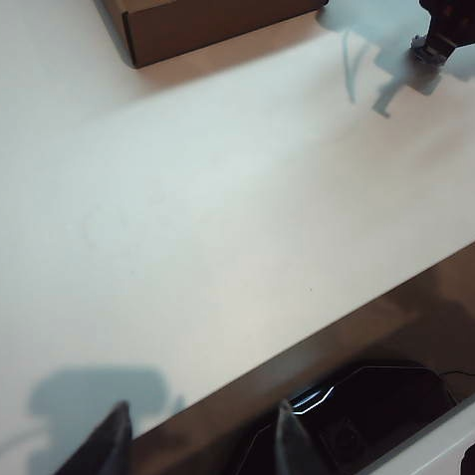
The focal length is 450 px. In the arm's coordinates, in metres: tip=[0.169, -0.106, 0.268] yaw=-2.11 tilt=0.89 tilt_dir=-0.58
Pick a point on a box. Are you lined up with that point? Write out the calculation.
Box: at (158, 30)
Going straight down, the gripper lands at: (213, 420)
Offset right in the image ≈ -0.061 m
Offset up in the image ≈ 0.303 m
Image right, in the arm's axes = (cos(yaw), sin(yaw)) = (cos(-2.11), sin(-2.11)) = (-0.513, -0.858)
Image up, in the arm's axes = (-sin(yaw), cos(yaw)) = (0.858, -0.513)
Move = offset right · image right + offset up · image up = -0.061 · (-0.513, -0.858) + 0.303 · (0.858, -0.513) = (0.291, -0.103) m
Goal = tip + move = (0.169, -0.106) + (0.291, -0.103) = (0.460, -0.209) m
Distance to move = √(0.291² + (-0.103)²) = 0.309 m
Lined up (within 0.02 m)? 0.309 ≥ 0.02, so no
